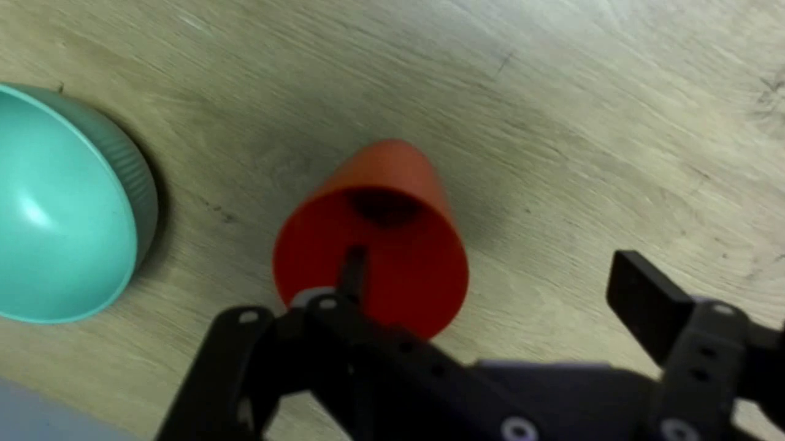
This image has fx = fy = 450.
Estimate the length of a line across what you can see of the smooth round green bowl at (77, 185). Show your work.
Physical size ≈ 13.1 cm
Edges: (79, 103), (79, 319)
Size in the image = 319 − 103 = 216 px
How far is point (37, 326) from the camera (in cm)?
36.5
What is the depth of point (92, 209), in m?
0.314
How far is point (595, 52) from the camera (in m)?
0.262
